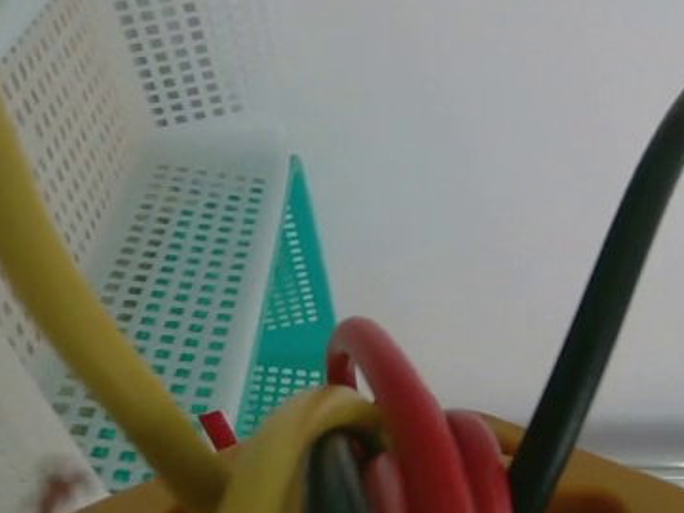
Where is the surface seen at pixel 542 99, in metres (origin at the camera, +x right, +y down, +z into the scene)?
(0.174, -0.135, 0.623)

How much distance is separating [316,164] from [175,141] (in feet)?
0.58

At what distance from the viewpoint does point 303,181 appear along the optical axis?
24.32 inches

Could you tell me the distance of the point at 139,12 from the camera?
0.48 m

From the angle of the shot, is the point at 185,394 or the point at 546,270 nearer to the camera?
the point at 185,394

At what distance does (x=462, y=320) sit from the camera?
0.83 metres

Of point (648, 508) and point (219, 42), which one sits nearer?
point (648, 508)

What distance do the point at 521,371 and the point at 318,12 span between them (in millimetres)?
506

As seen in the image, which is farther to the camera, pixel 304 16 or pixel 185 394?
pixel 304 16

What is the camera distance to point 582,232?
0.73 metres

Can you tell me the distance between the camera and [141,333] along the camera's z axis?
43.9cm

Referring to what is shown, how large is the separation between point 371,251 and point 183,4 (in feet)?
1.16

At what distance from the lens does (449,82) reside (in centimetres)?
62.1

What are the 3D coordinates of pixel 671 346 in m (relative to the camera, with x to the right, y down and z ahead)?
(0.377, 0.103, 0.841)

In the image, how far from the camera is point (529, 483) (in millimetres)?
73

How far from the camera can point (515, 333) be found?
83.9cm

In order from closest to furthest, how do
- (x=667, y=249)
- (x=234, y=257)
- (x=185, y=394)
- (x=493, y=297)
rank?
(x=185, y=394) → (x=234, y=257) → (x=667, y=249) → (x=493, y=297)

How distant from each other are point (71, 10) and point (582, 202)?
481 millimetres

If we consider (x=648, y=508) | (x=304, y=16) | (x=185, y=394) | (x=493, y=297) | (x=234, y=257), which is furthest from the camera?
(x=493, y=297)

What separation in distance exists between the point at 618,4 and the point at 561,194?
0.643ft

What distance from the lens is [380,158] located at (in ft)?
2.24

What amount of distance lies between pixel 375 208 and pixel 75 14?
357mm

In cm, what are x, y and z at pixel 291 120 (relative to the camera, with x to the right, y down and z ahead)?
(-4.5, -12.3, 66.2)
